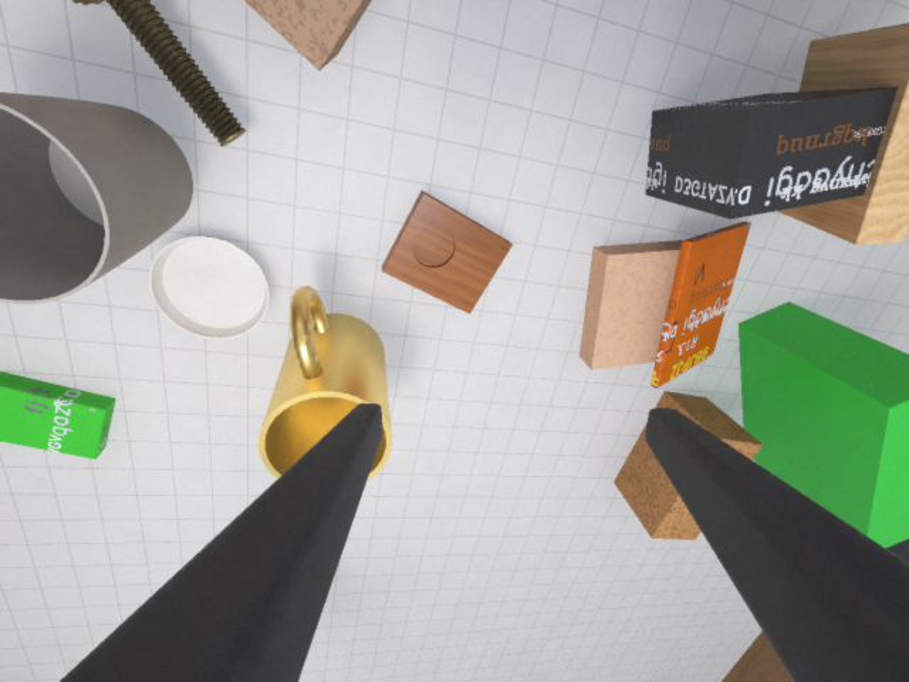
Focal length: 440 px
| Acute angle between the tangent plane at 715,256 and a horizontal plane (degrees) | 25 |
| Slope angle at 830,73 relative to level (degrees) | 74 |
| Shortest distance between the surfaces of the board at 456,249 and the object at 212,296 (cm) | 7 |
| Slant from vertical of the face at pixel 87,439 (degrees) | 90 |
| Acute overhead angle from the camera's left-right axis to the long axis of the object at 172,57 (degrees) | 60 |
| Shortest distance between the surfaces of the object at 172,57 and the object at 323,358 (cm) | 8 |
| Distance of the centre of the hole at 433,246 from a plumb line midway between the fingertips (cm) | 1 |
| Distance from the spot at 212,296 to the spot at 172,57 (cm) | 13 |
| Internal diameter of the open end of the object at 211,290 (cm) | 6 |
